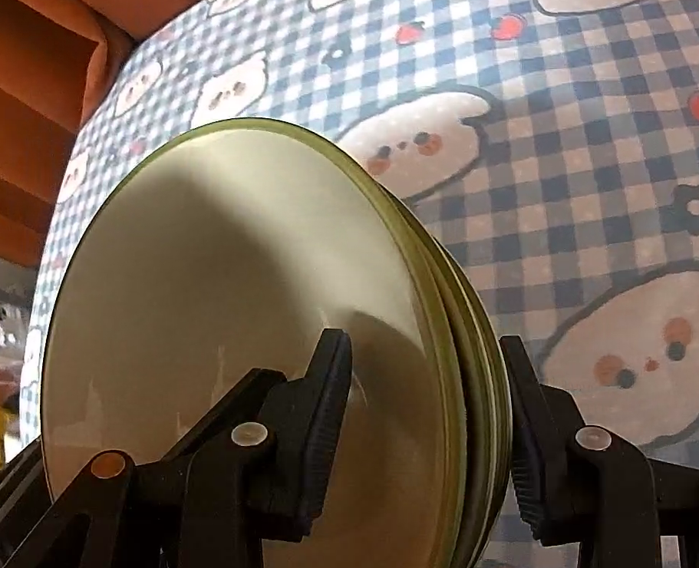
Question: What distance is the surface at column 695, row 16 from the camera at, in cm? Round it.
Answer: 19 centimeters, roughly.

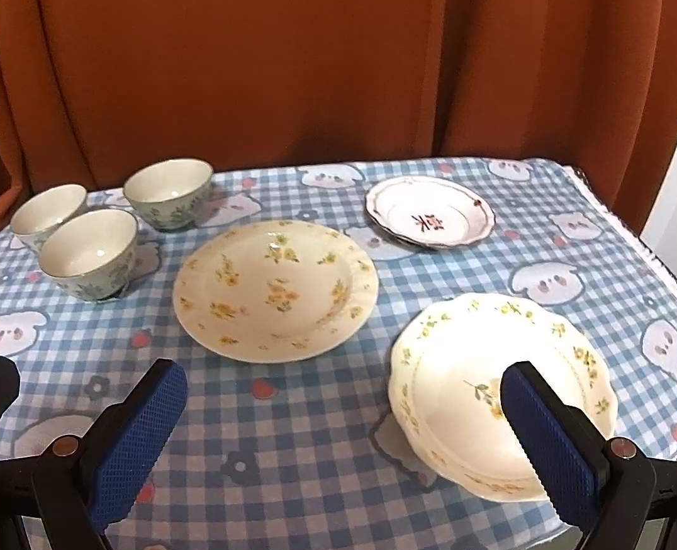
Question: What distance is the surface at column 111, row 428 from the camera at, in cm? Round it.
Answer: 7 centimeters, roughly.

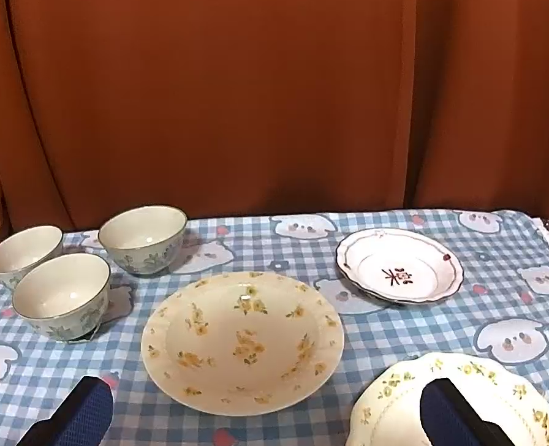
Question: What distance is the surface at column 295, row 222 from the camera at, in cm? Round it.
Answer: 63 centimeters, roughly.

